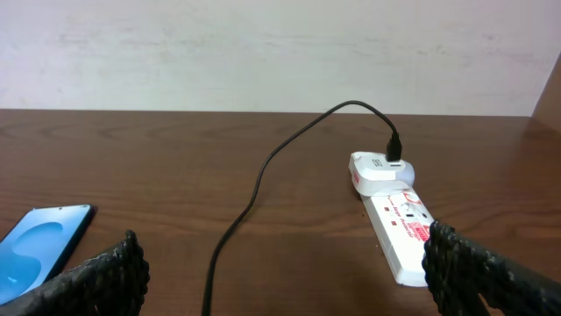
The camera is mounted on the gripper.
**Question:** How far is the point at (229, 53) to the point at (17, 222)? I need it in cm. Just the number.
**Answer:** 41.5

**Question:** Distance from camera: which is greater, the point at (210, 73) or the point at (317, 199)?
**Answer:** point at (210, 73)

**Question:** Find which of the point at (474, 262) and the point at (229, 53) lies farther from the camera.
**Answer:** point at (229, 53)

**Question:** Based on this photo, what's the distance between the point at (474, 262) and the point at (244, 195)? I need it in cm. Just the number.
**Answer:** 32.5

